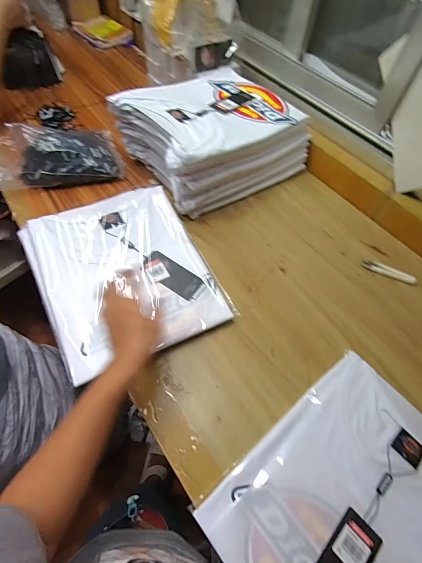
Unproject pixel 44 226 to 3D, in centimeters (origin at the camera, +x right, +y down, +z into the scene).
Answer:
(-30.3, -9.9, 54.7)

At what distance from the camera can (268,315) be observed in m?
0.531

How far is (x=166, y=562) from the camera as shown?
345 millimetres

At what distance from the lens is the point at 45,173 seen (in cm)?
64.8

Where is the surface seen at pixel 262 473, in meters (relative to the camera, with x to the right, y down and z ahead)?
(0.067, 0.248, 0.390)

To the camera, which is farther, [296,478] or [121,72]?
[121,72]

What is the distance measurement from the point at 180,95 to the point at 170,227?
1.046 feet

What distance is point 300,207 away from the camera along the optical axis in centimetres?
67.8

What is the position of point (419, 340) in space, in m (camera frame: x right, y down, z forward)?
(0.358, 0.102, 0.517)

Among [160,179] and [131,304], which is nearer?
[131,304]

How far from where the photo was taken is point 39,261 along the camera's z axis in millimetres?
520

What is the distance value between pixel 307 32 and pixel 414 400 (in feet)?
2.598

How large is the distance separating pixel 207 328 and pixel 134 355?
0.149 meters

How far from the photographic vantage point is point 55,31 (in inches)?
43.50

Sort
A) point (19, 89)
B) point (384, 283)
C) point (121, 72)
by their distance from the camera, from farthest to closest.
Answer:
point (121, 72) → point (19, 89) → point (384, 283)

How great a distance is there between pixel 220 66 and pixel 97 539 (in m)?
0.951

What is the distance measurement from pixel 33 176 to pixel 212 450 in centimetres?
66.8

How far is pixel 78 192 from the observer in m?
0.679

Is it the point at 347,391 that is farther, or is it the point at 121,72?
the point at 121,72

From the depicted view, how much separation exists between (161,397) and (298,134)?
1.967ft

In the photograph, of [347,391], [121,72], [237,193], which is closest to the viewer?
[347,391]

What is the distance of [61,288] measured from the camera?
0.489 metres

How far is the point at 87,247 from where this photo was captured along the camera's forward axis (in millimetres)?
538
